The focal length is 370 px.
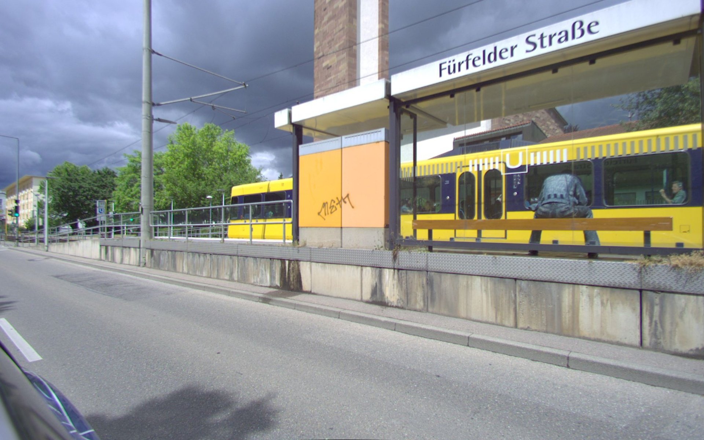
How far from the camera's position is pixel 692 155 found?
7.38 meters

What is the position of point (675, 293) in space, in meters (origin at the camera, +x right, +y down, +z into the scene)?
(3.15, 0.70, 3.50)

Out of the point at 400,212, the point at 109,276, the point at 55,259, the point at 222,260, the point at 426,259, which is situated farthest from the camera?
the point at 55,259

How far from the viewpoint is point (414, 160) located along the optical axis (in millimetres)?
6243

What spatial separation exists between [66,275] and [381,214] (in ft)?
37.0

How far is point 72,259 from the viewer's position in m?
15.9

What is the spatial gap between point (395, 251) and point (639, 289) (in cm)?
288

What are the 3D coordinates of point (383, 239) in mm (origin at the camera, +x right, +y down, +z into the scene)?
(583, 314, 5765)

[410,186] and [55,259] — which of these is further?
[55,259]

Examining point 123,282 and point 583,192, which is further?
point 123,282

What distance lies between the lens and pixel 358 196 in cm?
611

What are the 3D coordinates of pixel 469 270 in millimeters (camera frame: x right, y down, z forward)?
(1604, 661, 4769)

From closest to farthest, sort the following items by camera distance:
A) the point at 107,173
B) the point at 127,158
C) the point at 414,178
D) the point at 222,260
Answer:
the point at 414,178, the point at 222,260, the point at 127,158, the point at 107,173

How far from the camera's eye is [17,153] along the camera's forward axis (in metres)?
27.9

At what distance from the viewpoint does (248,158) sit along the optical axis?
44.3 m

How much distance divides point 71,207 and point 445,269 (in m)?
73.0

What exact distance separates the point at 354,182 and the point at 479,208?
7.91 metres

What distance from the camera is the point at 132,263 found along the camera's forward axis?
12297 mm

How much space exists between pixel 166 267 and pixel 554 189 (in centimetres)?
1010

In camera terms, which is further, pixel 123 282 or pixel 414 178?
pixel 123 282

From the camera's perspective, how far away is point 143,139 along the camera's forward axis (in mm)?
11846

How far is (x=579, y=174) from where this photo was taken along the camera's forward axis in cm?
424

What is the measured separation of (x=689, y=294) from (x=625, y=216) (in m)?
0.89
